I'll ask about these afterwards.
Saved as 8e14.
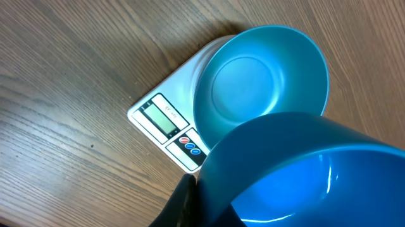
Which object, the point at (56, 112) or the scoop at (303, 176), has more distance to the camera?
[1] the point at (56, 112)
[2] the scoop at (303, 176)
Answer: 1
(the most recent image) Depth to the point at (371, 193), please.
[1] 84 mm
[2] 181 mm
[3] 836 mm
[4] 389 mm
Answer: 1
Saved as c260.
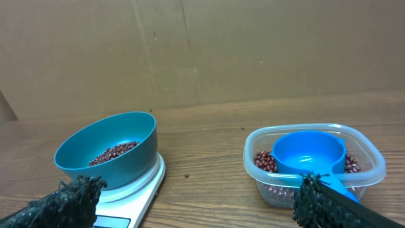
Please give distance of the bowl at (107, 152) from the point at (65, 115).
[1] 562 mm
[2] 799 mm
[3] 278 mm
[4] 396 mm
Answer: 1
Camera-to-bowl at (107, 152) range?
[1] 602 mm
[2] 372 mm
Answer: 2
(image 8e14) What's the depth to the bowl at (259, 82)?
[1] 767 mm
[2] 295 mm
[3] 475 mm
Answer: 2
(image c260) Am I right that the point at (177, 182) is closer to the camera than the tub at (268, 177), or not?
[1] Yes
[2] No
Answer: 2
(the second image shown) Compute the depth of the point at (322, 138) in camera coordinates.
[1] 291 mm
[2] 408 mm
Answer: 1
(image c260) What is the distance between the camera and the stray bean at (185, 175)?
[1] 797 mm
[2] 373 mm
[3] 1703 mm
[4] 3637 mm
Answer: 2
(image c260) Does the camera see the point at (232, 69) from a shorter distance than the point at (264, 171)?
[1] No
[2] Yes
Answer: 1
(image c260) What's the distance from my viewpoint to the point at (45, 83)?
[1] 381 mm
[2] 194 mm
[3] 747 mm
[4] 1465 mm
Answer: 3
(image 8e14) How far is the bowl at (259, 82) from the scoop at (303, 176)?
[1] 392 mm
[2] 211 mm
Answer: 2
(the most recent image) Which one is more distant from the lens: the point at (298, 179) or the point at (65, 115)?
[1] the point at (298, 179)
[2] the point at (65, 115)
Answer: 2
